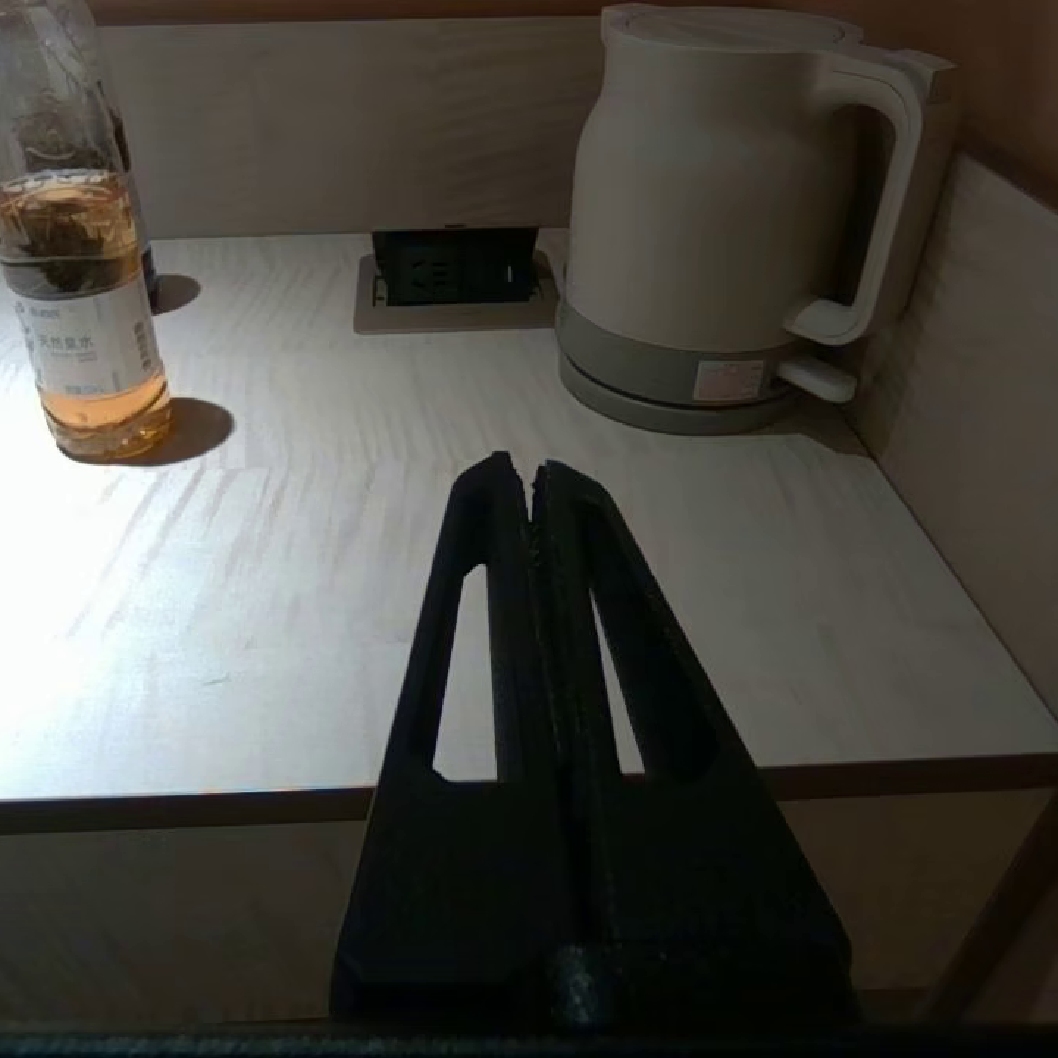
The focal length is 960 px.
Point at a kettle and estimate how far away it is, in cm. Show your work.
Position in the image: (714, 156)
Edges: (574, 192), (917, 256)
Size in pixels = sqrt((917 - 574)^2 + (256 - 192)^2) = 349 px
Real size ≈ 16.6 cm
Distance from the camera = focal length * real size / size in pixels = 960 * 16.6 / 349 = 45.7 cm
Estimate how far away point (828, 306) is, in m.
0.453
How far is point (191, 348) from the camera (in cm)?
58.7
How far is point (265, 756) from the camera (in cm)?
33.8
